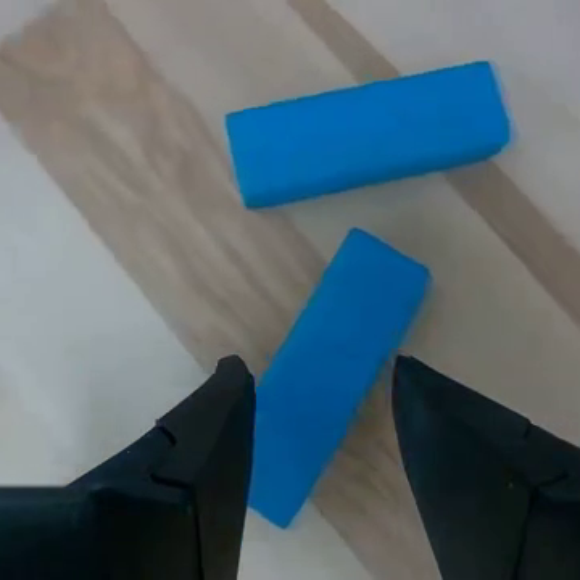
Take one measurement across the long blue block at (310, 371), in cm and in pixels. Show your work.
Real size ≈ 2.4 cm
Opposite edges: (277, 351), (360, 401)
Size in the image = √((360 − 277)² + (401 − 351)²) = 97 px
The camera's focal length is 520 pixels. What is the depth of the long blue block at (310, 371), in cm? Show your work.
Distance from the camera = focal length × real size ÷ size in the image = 520 × 2.4 ÷ 97 = 12.9 cm
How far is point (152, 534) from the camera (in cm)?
4.4
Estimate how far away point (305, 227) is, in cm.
15.0
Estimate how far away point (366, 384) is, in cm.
13.1
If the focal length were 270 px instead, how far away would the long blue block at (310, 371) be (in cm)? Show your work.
Distance from the camera = focal length × real size ÷ size in the image = 270 × 2.4 ÷ 97 = 6.7 cm
